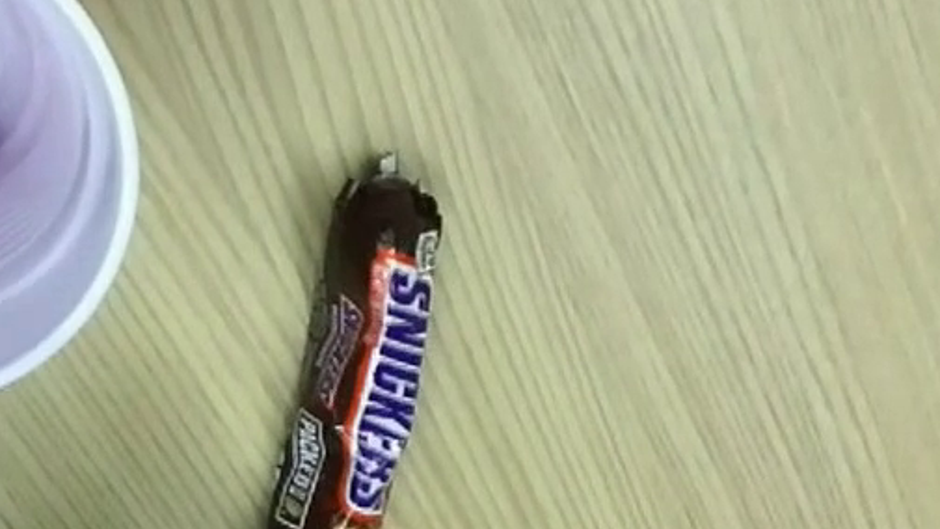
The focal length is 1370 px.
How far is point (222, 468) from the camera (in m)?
0.407
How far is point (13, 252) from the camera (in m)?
0.291
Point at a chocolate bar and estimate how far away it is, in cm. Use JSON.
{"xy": [356, 408], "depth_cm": 37.4}
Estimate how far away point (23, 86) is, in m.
0.345
